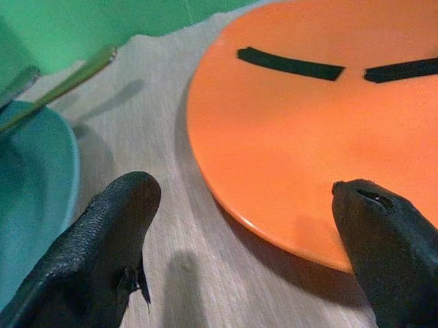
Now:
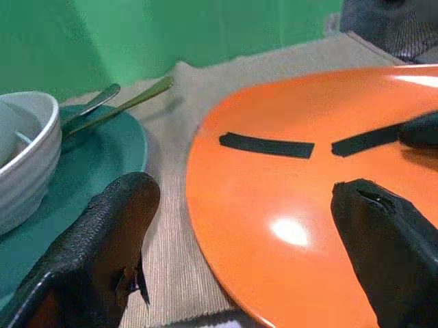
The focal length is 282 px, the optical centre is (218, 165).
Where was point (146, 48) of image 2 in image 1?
[84, 14]
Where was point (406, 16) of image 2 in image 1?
out of view
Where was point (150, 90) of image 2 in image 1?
[82, 71]
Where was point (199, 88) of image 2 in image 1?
[164, 63]
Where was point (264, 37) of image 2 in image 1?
out of view
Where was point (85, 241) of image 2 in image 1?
on the gripper
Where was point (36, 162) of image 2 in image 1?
out of view
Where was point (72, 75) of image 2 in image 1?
out of view
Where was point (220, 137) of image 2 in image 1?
moved
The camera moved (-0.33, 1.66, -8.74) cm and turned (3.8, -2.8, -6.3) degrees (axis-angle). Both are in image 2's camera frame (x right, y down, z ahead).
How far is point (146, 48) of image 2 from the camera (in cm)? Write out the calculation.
Match in image 1: (84, 14)
Lens distortion: small
Corrected for the turn = (84, 14) rotated by (-3.8, 2.8, 6.3) degrees = (120, 28)
Parallax in x = 120 − 146 = -26 px
Pixels from centre = 120 − 218 = -98 px
Depth = (focal length × move right − pixels from centre × move ahead) / parallax = (282 × (-0.33) − (-98) × (-8.74)) / (-26) = (-93.06 − 856.52) / (-26) = -949.58 / (-26) = 36.5 cm
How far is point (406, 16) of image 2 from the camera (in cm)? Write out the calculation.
Match in image 1: out of view, so can't triangulate
Depth ≈ 65.0 cm
